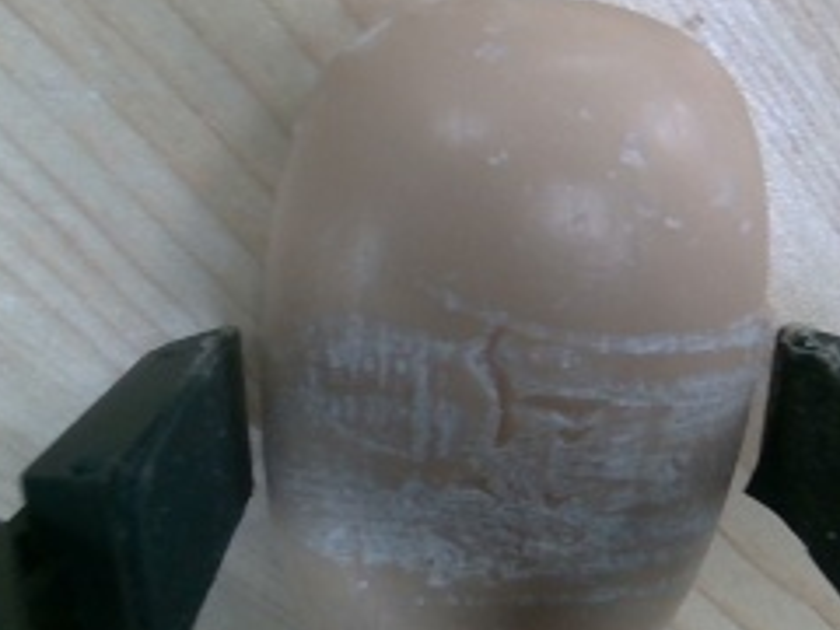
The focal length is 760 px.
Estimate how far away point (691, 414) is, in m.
0.08
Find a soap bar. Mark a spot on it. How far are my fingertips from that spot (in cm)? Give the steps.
Where the fingertips would meet: at (524, 397), depth ≈ 11.2 cm
Soap bar: at (512, 337), depth ≈ 7.0 cm
Ahead = object depth − fingertip depth = 7.0 − 11.2 = -4.2 cm
Right of the fingertips ≈ -0.4 cm
Down from the fingertips ≈ -0.8 cm
Total distance = √(ahead² + right² + down²) = √((-4.2)² + (-0.4)² + (-0.8)²) = 4.3 cm
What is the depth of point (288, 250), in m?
0.07
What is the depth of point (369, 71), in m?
0.07
